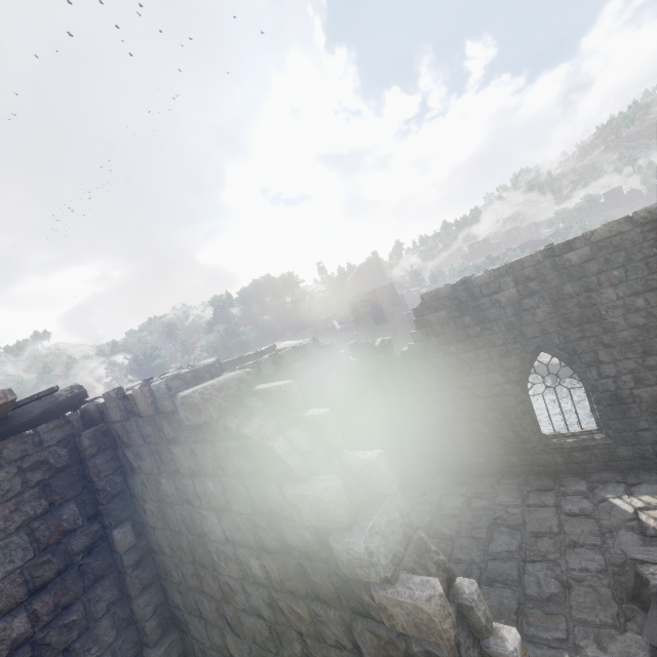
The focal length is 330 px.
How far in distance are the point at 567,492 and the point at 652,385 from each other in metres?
3.77

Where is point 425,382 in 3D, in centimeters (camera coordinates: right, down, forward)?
(362, 201, 1227)

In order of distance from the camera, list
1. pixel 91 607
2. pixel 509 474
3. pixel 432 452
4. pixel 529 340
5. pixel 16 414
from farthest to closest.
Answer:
pixel 432 452, pixel 509 474, pixel 529 340, pixel 16 414, pixel 91 607

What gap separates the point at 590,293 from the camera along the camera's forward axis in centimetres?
915

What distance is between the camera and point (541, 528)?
8.67 meters

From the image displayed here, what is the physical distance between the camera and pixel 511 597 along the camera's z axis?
23.4ft

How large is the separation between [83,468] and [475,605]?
5461 millimetres

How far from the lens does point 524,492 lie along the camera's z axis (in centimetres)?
1021

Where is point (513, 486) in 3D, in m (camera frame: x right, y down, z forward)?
(6.00, 5.10, 10.63)

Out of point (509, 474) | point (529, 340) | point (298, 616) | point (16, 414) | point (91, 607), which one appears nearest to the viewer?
point (298, 616)

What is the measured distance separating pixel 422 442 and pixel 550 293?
6.91 m

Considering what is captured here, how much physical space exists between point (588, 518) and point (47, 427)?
39.0 feet

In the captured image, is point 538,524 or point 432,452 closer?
point 538,524

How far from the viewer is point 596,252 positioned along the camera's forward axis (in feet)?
29.2

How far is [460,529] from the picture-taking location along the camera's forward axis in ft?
31.4

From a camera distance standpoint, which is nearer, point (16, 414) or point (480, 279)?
point (16, 414)

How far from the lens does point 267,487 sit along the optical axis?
3150 mm

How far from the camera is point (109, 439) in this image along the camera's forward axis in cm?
511

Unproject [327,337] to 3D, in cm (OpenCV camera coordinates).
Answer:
(-11, 192, 7212)

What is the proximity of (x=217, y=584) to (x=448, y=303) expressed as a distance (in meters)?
9.86

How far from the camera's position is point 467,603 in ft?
8.85

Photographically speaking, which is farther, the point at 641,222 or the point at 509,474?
the point at 509,474

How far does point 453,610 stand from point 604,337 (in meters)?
9.56
